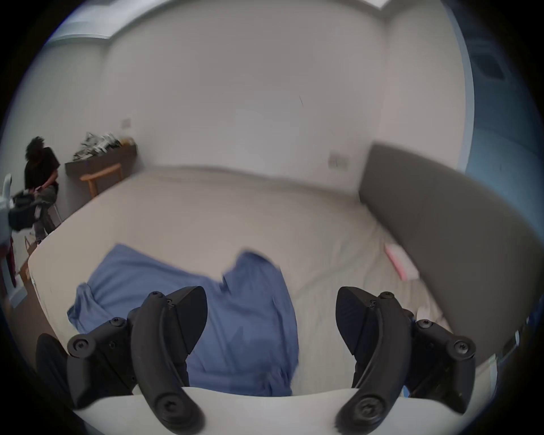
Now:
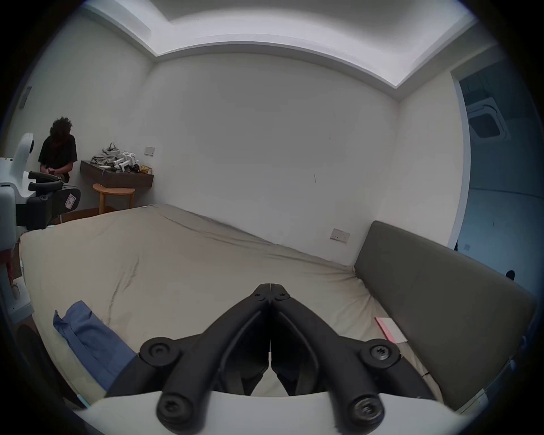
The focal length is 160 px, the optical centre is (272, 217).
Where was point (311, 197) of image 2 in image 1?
[301, 123]
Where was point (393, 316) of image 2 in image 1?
[404, 244]
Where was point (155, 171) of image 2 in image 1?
[136, 139]
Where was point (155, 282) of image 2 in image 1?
[147, 240]
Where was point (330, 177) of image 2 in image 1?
[319, 100]
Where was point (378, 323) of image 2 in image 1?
[387, 255]
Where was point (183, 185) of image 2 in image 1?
[166, 142]
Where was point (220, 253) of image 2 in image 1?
[211, 196]
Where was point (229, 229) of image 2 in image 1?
[221, 172]
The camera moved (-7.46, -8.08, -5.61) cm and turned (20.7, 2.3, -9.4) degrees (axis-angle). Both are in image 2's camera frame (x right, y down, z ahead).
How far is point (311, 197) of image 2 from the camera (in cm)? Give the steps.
Same point in image 1: (301, 123)
Lens distortion: too large to triangulate
Estimated depth: about 134.0 cm
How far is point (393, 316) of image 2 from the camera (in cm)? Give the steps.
Same point in image 1: (404, 244)
Lens distortion: too large to triangulate
Estimated depth: about 64.4 cm
